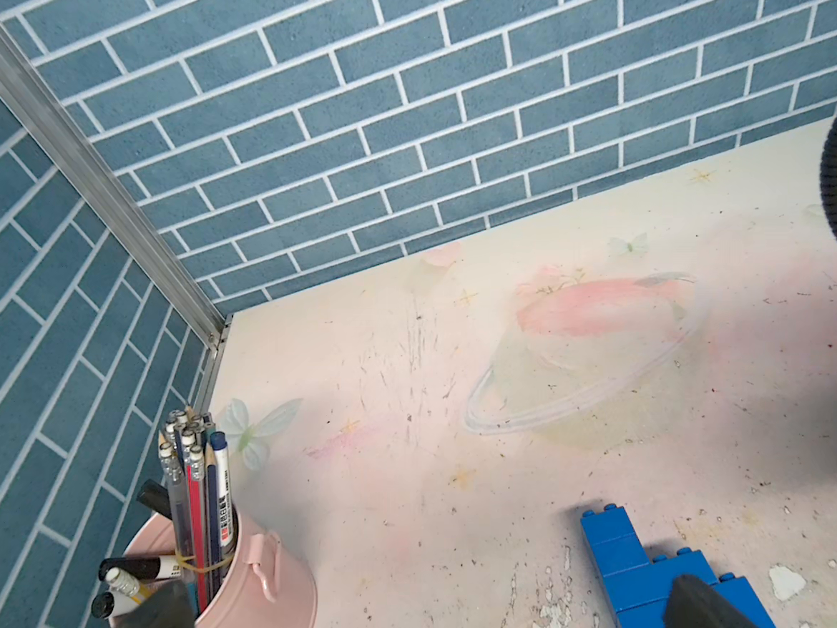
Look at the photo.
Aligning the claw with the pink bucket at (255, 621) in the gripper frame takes 4.5 in left and 8.9 in down.
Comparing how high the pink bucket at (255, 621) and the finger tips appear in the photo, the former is lower.
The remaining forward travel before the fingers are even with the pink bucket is 5.3 in.
